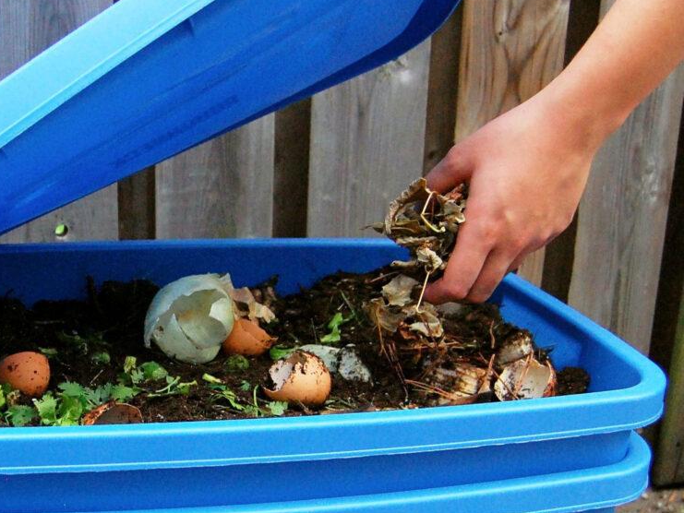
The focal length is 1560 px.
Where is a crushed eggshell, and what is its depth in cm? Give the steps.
Location: (190, 317)
Edge pixels: (159, 348), (230, 280)
Apparent span = √((230 − 159)² + (348 − 280)²) = 98 px
Actual span ≈ 6.5 cm
Depth = focal length × actual span / apparent span = 1560 × 6.5 / 98 = 103.5 cm
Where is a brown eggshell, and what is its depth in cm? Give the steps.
Location: (300, 380)
Edge pixels: (269, 377), (331, 381)
Apparent span = √((331 − 269)² + (381 − 377)²) = 62 px
Actual span ≈ 3.8 cm
Depth = focal length × actual span / apparent span = 1560 × 3.8 / 62 = 95.6 cm
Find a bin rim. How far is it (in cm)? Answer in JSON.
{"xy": [249, 432], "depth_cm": 79.2}
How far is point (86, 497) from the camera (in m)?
0.81
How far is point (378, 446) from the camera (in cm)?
81.2
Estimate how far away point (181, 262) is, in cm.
115.4
